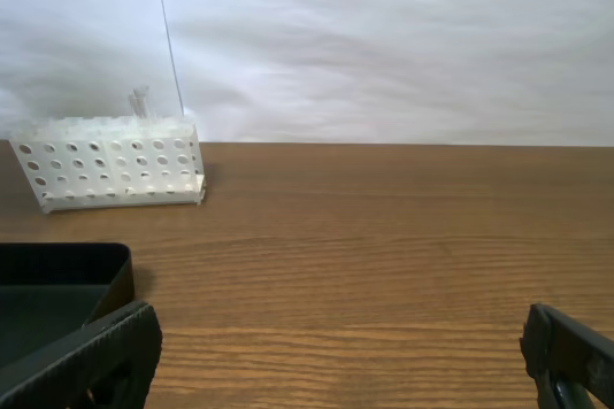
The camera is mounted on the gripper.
fingertip advance needed to reach the black tray at (48, 286) ... 18.3 centimeters.
sideways move to the black tray at (48, 286) ... Left by 26.3 centimeters.
